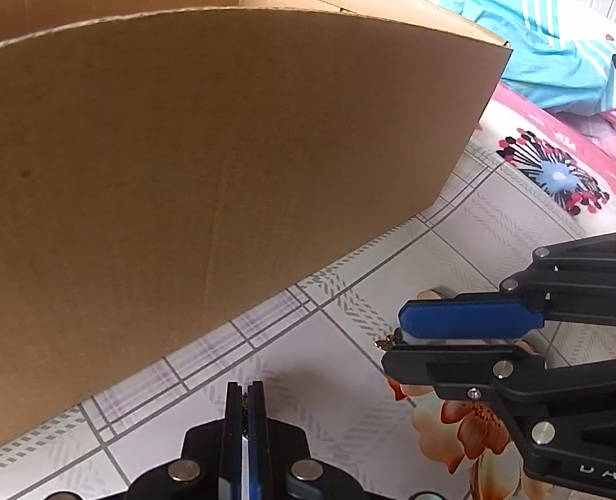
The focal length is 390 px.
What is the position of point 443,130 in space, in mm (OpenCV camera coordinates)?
(61, -54, 161)

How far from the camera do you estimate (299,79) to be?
7.9 centimetres

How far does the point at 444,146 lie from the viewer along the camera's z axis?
18.0 cm

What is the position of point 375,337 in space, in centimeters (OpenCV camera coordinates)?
(2.9, 3.6, 16.1)

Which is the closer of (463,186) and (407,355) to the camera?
(407,355)

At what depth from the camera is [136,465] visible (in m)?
0.100

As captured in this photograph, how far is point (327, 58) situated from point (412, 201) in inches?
5.28

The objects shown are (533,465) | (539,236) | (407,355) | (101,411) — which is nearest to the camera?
(533,465)

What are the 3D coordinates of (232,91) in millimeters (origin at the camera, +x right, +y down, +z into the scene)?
(-13, -30, 68)

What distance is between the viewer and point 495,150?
0.328m

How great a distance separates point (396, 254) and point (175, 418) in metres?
0.136

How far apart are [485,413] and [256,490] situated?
12.1cm

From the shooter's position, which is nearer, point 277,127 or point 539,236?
point 277,127

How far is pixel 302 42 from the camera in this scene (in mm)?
71

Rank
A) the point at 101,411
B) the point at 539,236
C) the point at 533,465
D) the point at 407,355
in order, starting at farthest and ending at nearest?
the point at 539,236 > the point at 407,355 > the point at 101,411 > the point at 533,465

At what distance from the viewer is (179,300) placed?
0.355 ft

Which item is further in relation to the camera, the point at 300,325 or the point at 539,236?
the point at 539,236

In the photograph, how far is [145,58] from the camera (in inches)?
2.00

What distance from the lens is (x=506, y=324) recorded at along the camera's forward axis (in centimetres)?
13.9

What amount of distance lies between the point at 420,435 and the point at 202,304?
0.313ft

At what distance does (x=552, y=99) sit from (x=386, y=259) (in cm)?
59.8

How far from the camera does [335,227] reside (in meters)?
0.152

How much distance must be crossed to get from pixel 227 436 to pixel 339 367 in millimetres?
68
